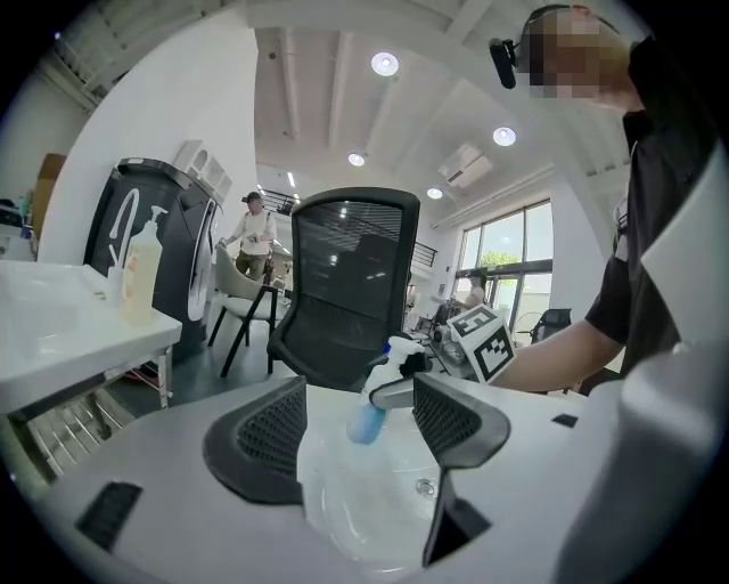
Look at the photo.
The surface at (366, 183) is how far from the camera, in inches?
Around 217.2 inches.

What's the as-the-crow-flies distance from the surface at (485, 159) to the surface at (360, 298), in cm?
They're about 535.3 centimeters apart.

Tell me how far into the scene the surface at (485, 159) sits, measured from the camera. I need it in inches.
Approximately 122.3 inches.

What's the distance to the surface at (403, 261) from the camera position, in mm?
394 millimeters.

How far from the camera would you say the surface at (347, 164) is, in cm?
The depth is 516.6 centimeters.

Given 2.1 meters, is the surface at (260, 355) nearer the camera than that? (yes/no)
yes

